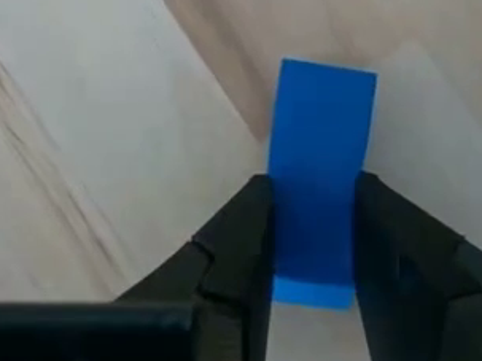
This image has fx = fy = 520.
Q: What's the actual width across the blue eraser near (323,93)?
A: 1.6 cm
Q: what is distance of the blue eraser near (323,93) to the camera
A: 10.3 cm
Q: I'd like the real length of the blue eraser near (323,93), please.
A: 4.7 cm
